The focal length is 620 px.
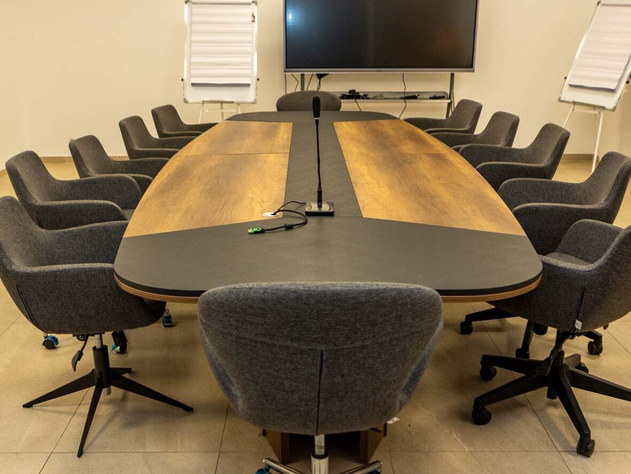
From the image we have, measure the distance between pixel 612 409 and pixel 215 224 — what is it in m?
1.75

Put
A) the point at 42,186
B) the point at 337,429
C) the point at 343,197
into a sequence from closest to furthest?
the point at 337,429 < the point at 343,197 < the point at 42,186

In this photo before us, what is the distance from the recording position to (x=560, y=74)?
700 cm

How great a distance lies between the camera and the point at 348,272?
1756mm

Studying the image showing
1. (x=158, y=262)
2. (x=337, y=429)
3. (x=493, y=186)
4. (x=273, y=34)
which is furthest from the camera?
(x=273, y=34)

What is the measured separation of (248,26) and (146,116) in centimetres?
168

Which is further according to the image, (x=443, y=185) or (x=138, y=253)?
(x=443, y=185)

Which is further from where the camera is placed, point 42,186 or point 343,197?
point 42,186

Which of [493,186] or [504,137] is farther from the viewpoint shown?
[504,137]

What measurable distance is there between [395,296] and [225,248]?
0.82 m

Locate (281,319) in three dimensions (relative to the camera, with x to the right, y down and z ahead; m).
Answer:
(-0.07, 0.18, 1.32)

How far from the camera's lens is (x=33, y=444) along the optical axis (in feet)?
7.46

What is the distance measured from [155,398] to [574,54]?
20.7 feet

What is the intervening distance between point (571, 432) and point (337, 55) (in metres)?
5.04

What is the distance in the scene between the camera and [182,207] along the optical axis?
8.15ft

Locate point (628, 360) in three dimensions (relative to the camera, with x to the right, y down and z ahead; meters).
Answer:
(1.45, 0.57, 2.87)

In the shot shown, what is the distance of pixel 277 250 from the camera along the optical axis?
1948 millimetres

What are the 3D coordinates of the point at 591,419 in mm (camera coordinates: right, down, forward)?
(1088, 717, 2437)

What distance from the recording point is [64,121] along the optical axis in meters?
7.05

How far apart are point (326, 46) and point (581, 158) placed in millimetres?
3281

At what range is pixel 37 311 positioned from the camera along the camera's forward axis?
207 centimetres

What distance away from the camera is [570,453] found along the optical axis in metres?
2.23

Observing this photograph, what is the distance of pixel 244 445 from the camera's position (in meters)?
2.26
